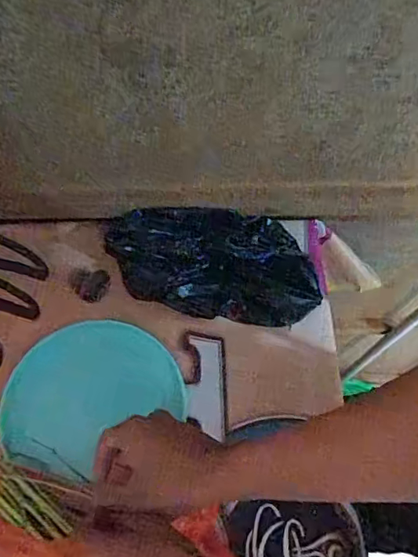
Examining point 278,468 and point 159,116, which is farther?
point 159,116

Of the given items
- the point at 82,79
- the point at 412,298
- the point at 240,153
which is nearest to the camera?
the point at 82,79

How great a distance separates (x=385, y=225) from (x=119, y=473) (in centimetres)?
45.5

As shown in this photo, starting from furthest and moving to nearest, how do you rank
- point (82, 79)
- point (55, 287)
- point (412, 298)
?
point (412, 298) > point (55, 287) > point (82, 79)

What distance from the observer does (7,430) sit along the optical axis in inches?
21.04

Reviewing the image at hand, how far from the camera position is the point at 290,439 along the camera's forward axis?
351 mm

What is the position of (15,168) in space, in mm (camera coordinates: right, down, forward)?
(-218, -124, 567)

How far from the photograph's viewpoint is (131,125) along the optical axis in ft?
1.70

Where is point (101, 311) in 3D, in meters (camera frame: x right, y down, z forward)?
(-0.124, 0.038, 0.586)

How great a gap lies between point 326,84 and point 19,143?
324mm

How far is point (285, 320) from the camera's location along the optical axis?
578mm

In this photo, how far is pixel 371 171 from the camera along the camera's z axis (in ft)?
1.85

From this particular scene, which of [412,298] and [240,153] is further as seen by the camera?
[412,298]

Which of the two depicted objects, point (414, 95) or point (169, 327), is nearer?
point (414, 95)

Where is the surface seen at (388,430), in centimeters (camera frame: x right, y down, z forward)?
(11.0, 9.3, 31.1)

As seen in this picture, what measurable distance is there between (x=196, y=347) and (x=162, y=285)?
0.08 meters

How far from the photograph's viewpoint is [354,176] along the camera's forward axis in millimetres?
571

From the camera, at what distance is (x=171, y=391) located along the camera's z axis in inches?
21.99

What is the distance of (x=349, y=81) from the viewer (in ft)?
1.51

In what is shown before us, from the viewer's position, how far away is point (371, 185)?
581mm

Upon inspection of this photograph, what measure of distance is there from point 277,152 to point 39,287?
1.057 feet

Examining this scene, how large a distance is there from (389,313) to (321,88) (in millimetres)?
556

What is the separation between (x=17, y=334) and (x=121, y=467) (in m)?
0.23
